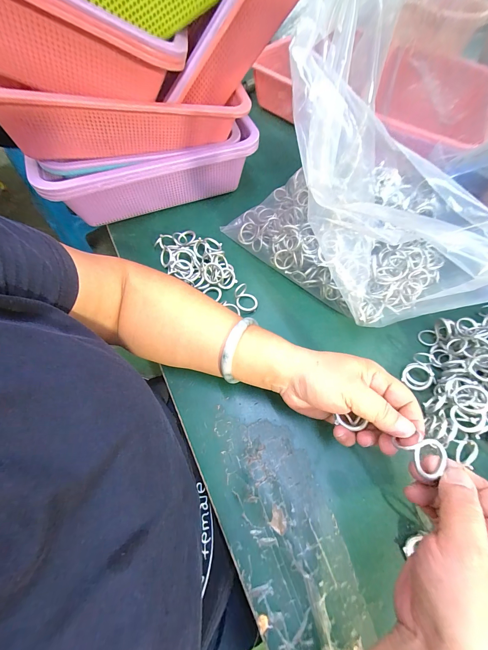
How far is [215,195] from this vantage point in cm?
42.5

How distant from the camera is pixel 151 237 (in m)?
0.389

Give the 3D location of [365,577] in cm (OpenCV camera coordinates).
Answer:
(10.2, 21.2, 22.0)

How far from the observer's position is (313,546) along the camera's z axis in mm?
228

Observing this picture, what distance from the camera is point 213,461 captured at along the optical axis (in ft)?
0.847

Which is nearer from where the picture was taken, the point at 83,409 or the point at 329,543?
the point at 83,409

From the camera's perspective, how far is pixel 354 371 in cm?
21.0

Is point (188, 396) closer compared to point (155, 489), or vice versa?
point (155, 489)

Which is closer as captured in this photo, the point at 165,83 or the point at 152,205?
the point at 165,83

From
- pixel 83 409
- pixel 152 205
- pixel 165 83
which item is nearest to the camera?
pixel 83 409

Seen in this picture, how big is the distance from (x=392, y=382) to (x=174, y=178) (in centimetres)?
34.5

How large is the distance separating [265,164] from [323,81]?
1.090ft

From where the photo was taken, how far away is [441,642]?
0.133 m

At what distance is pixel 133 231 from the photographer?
395 millimetres

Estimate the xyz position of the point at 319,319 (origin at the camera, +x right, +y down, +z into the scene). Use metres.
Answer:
(0.096, -0.007, 0.334)

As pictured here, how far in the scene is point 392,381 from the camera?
22.0cm

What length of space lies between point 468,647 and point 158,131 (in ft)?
1.544

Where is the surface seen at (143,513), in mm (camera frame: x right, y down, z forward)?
(-59, 110, 154)

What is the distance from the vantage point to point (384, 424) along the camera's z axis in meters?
0.200

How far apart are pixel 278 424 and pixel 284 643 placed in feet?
0.516

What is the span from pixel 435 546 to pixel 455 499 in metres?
0.032

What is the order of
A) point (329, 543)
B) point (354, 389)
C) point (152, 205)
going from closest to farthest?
1. point (354, 389)
2. point (329, 543)
3. point (152, 205)

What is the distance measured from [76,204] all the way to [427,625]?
0.480 metres
